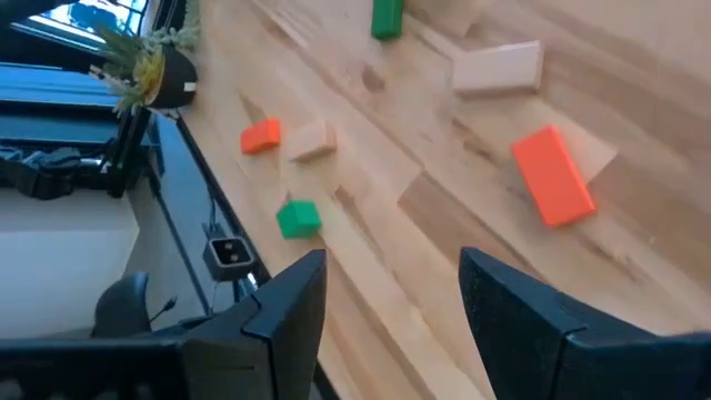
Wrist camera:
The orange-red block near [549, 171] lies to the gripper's right.
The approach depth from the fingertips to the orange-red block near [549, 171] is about 13 cm.
